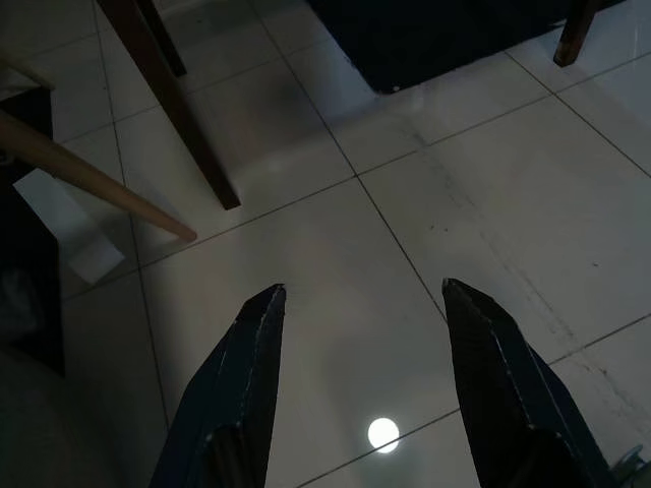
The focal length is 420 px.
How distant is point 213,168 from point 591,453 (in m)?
0.843

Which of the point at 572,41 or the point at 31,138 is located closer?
the point at 31,138

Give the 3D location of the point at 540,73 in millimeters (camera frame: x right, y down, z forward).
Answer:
(525, -420, 1021)

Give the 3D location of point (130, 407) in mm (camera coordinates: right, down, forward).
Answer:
(-371, 308, 773)

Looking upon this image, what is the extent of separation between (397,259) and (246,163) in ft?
1.456

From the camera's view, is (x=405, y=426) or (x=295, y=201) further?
(x=295, y=201)

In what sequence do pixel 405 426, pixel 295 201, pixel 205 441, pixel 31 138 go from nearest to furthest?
1. pixel 205 441
2. pixel 31 138
3. pixel 405 426
4. pixel 295 201

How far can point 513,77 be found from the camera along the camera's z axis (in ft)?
3.365

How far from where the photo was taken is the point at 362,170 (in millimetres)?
950

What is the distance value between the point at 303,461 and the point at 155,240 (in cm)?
56.8

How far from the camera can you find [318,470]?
0.670m

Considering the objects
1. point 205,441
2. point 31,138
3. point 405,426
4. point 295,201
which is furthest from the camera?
point 295,201

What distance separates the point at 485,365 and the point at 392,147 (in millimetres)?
929

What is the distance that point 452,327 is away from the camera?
0.363ft

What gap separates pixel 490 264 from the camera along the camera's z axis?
80.3 cm

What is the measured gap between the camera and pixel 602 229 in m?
0.809

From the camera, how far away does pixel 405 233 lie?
86.0cm

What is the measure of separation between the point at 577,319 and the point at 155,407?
2.564ft

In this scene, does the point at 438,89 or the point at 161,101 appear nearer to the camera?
the point at 161,101

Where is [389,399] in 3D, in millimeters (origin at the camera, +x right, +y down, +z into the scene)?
(103, 267, 708)

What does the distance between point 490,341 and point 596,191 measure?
932mm

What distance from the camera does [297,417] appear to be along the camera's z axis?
0.714 m

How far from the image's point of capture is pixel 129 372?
31.56 inches
